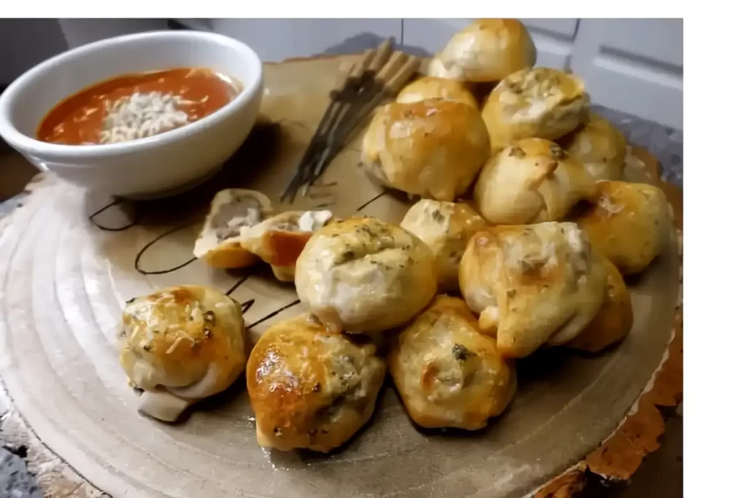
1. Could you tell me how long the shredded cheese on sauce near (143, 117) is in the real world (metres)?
0.050m.
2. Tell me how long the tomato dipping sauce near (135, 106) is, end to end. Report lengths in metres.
0.109m.
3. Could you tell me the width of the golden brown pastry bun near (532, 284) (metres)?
0.059m.
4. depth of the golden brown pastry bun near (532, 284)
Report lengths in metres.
0.389m.
